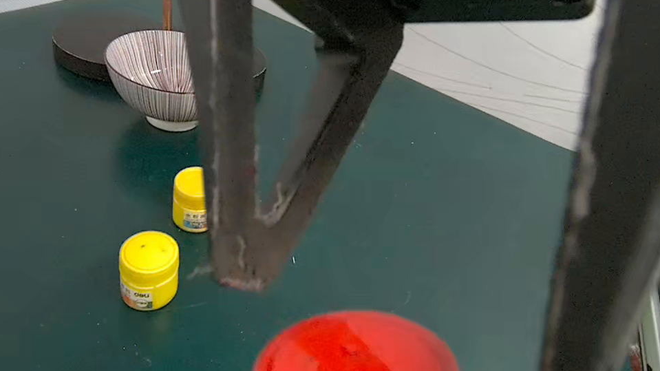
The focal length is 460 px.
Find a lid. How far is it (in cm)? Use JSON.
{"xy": [148, 252], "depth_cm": 27.5}
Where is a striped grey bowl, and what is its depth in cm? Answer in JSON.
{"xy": [148, 54], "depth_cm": 43.8}
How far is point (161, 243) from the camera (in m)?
0.281
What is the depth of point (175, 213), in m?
0.341
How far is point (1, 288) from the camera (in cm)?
27.5
